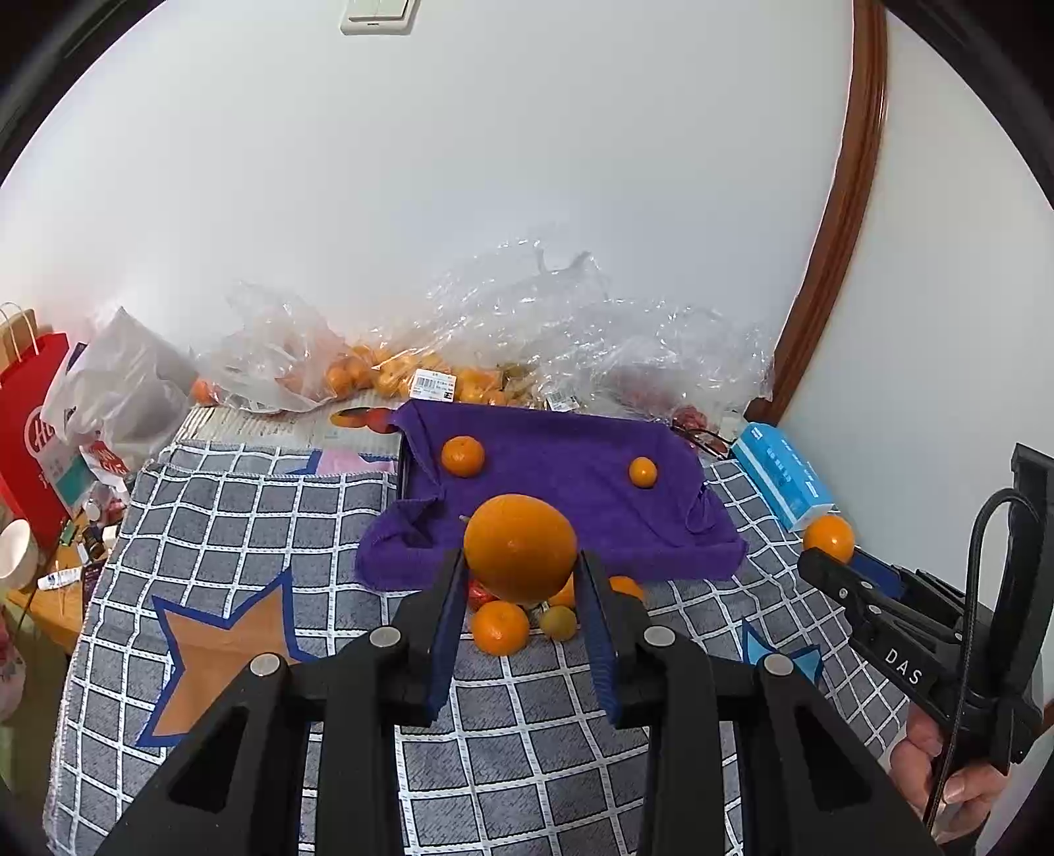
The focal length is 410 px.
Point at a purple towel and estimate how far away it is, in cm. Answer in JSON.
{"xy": [675, 530], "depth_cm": 39.9}
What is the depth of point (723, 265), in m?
0.542
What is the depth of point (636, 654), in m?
0.069
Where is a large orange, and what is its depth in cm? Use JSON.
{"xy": [521, 548], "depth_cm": 10.2}
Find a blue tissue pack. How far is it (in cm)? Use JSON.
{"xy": [788, 482], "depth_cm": 43.4}
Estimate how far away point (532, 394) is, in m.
0.486
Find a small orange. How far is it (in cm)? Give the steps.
Position in the image: (462, 455)
Endpoints: (441, 456), (485, 456)
Size in pixels = 485 - 441 = 44 px
Real size ≈ 4.2 cm
Depth = focal length × real size / size in pixels = 410 × 4.2 / 44 = 39.1 cm
